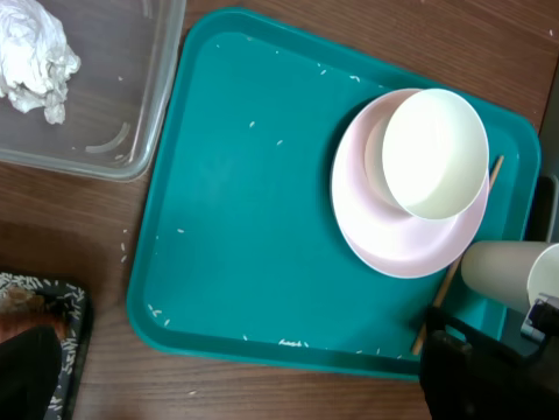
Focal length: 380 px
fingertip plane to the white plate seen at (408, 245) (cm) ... 27
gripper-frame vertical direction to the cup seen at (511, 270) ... down
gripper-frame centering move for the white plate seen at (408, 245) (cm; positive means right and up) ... (17, -13)
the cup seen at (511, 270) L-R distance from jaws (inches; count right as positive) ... 10
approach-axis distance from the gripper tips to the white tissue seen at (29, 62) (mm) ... 204
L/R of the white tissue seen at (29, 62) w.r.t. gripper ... left
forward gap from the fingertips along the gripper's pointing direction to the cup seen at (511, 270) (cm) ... 22
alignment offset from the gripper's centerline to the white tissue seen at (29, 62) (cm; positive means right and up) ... (-15, 5)
